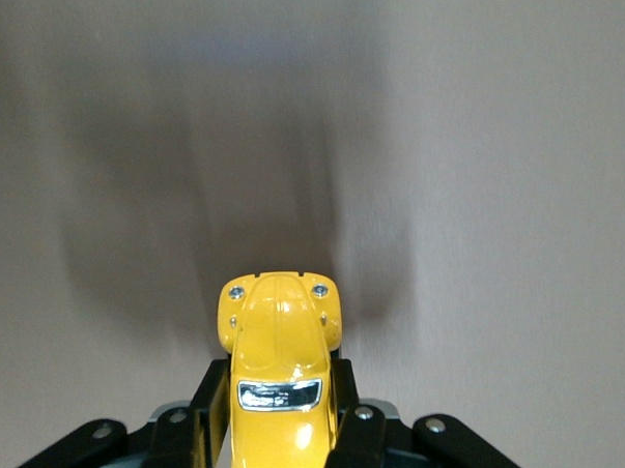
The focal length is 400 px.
Of the two, the point at (x=441, y=59) and the point at (x=537, y=414), the farther is the point at (x=537, y=414).
The point at (x=265, y=226) appears at a camera distance of 16 cm.
Seen from the camera, the point at (x=252, y=146) lies at a depth of 16 cm.
The 3D distance between the point at (x=21, y=132) and the point at (x=265, y=226) comes to 10 cm.
As the crow flies, the point at (x=441, y=59) to the point at (x=279, y=209) is 8 cm.
The estimated distance from the point at (x=597, y=375) to the point at (x=252, y=146) is 18 cm.
